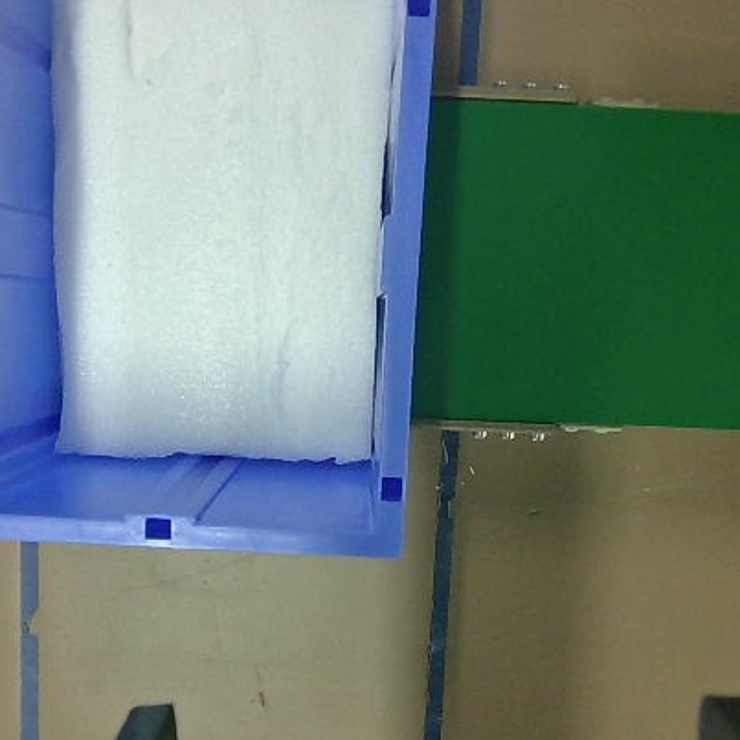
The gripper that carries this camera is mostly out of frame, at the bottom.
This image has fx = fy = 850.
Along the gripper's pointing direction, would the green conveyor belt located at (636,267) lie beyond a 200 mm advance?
yes
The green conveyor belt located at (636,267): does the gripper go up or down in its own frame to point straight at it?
up
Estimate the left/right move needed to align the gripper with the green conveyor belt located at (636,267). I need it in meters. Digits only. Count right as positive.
0.114
